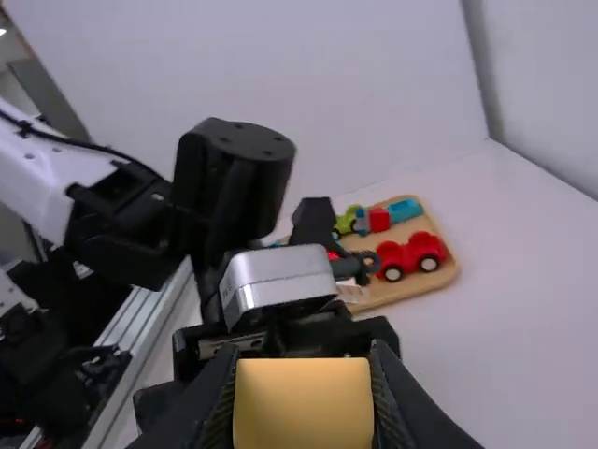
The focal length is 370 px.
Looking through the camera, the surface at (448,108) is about 74 centimeters away.
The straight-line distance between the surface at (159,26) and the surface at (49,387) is 61 centimeters.
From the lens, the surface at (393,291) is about 48 centimeters away.
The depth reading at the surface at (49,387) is 41 centimeters.
